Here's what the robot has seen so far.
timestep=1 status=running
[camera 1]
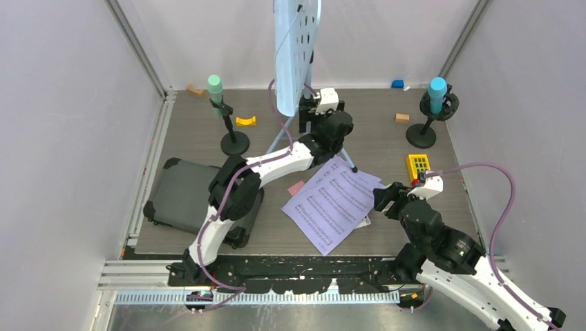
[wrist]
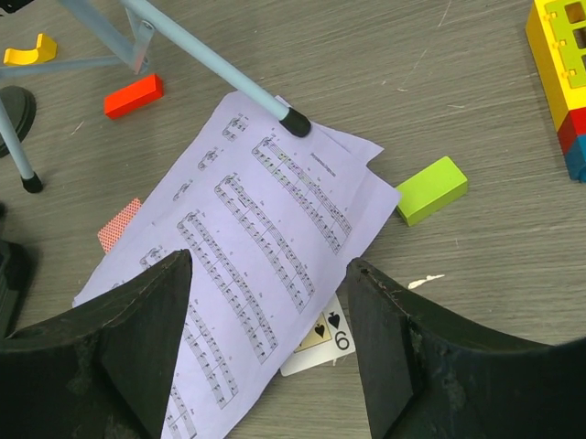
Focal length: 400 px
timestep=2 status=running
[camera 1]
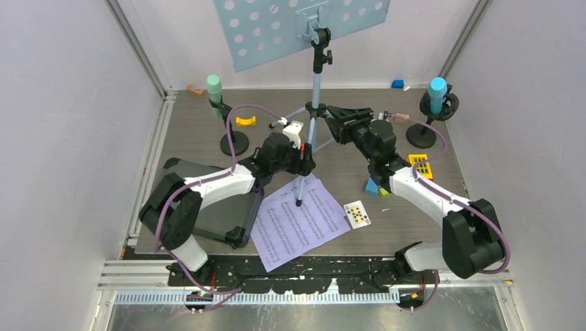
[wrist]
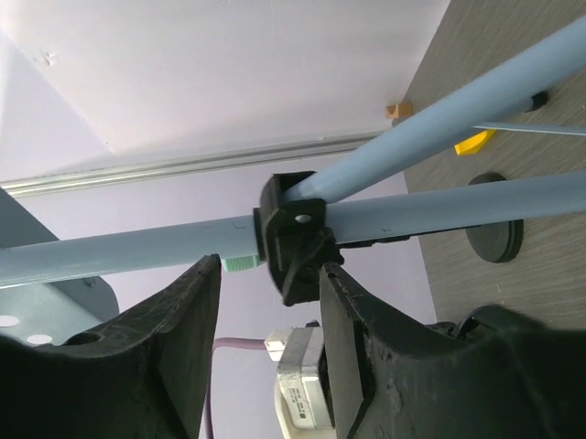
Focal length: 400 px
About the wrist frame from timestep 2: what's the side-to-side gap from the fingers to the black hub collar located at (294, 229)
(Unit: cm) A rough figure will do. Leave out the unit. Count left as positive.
-1

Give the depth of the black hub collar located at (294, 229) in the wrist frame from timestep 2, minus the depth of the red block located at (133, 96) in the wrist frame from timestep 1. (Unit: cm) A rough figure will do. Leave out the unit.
-28

